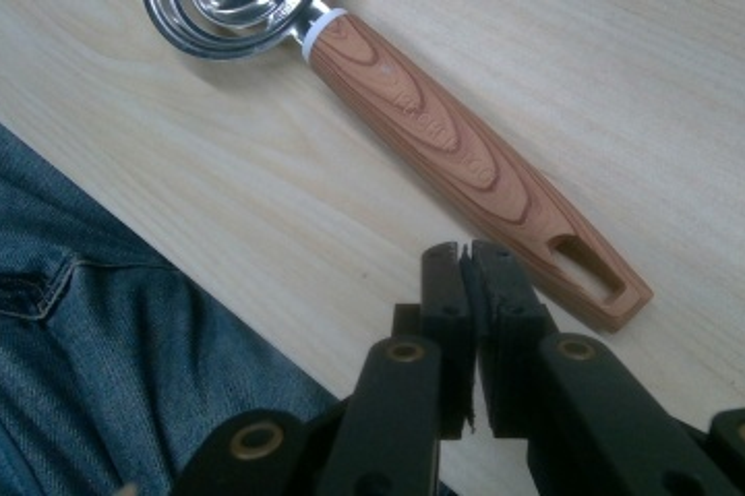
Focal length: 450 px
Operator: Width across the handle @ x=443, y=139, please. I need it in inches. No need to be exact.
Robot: 1
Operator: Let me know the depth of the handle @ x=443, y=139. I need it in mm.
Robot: 135
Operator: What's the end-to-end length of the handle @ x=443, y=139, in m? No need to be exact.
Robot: 0.13
